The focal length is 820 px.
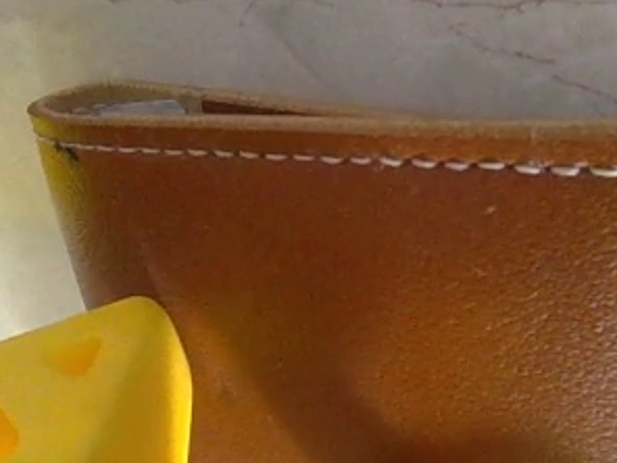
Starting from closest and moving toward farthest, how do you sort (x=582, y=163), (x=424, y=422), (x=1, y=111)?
1. (x=582, y=163)
2. (x=424, y=422)
3. (x=1, y=111)

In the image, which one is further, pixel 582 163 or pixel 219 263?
pixel 219 263

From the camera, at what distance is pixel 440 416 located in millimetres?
79

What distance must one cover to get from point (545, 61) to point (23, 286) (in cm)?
9.2

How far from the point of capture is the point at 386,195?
7.1 cm

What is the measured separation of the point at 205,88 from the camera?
0.094 metres

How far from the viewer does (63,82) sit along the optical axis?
10.5 centimetres

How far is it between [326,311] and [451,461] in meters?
0.020

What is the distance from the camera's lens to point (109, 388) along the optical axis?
0.077m

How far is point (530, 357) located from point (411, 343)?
12 millimetres

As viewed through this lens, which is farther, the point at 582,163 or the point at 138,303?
the point at 138,303

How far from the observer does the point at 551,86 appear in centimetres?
7.3

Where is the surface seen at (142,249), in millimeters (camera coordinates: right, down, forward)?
(-18, 2, 92)

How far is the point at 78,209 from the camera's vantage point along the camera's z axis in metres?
0.096

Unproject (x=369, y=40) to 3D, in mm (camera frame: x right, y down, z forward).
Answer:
(6, -19, 80)

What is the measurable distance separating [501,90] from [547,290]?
2.1 cm

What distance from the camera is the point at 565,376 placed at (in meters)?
0.069

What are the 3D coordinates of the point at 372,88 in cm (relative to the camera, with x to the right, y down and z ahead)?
(0.6, -1.4, 8.3)

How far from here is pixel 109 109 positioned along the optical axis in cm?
9.9

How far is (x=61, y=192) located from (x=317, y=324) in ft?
0.118

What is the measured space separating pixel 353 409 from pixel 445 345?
1.6cm

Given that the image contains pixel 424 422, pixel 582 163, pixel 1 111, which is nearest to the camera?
pixel 582 163
